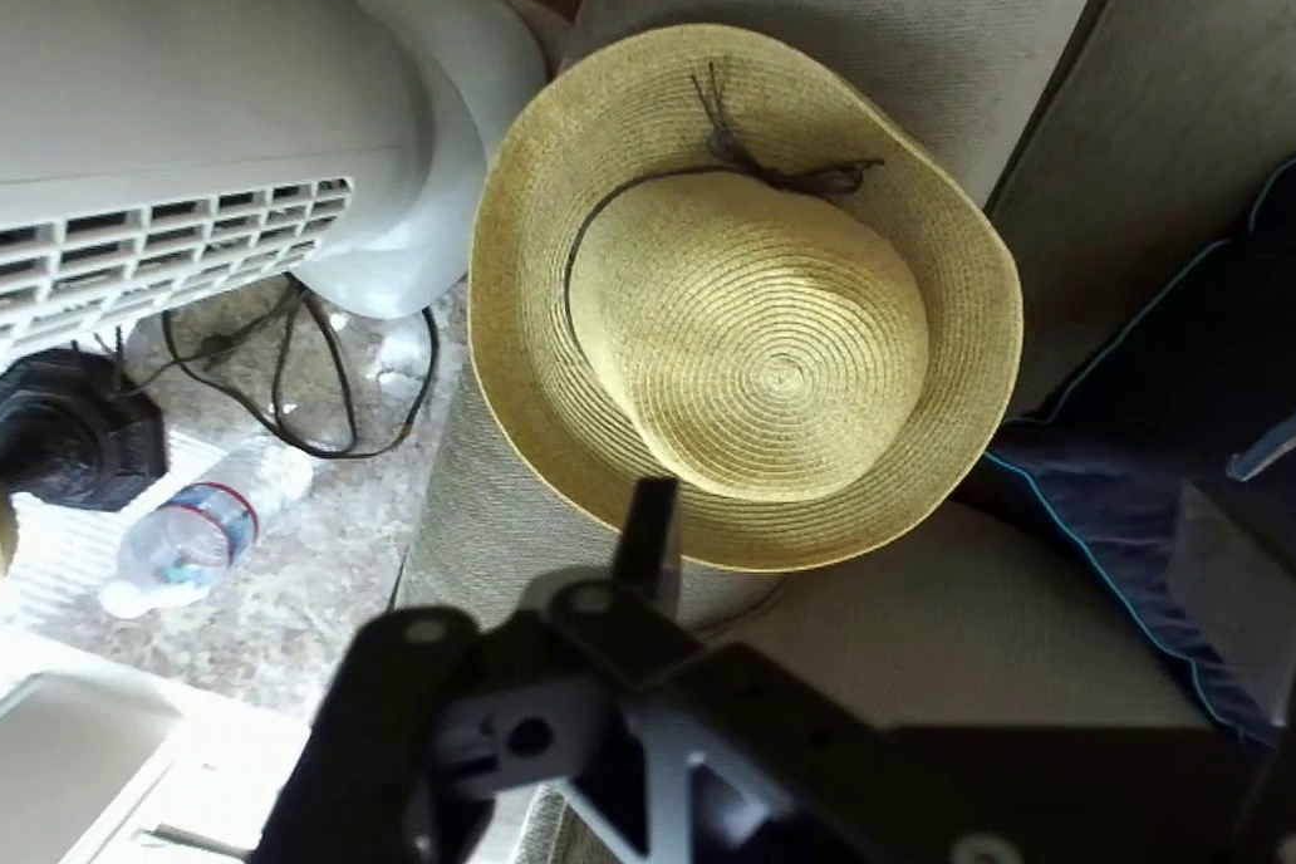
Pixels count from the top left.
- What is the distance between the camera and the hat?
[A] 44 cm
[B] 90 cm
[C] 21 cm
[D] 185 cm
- A
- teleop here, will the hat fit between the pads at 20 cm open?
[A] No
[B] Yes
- A
